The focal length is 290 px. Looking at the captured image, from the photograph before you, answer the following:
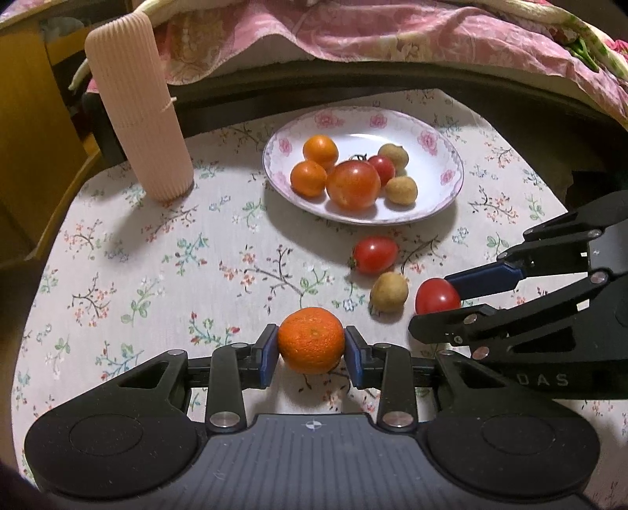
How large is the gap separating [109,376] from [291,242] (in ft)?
0.578

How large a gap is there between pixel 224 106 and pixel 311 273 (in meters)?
0.216

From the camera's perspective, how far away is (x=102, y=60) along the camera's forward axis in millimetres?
132

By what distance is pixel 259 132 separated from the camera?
1.021 ft

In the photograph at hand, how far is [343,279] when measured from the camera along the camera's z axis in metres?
0.210

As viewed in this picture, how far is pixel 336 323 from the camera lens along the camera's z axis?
0.141 m

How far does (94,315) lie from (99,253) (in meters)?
0.071

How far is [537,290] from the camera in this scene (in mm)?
191

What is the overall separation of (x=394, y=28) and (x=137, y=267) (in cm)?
36.7

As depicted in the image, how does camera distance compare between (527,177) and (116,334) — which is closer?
(116,334)

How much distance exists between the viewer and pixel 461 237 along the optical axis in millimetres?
225

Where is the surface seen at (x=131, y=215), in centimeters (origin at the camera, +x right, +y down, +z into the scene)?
(-18.8, -5.1, 25.9)

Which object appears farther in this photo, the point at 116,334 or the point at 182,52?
the point at 182,52

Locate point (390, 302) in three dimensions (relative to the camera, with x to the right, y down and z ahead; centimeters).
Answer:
(4.9, 2.4, 18.1)

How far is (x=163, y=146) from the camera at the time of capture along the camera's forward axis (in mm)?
220

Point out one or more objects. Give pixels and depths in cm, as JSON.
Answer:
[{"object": "plate", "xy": [431, 156], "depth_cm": 26.3}, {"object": "pink quilt", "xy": [392, 35], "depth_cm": 23.5}, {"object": "tomato", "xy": [436, 294], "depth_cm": 16.1}, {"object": "tall ribbed pink cylinder", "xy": [139, 105], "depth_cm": 17.8}]

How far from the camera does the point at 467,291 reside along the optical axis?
6.43 inches

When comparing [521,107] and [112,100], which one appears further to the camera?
[521,107]
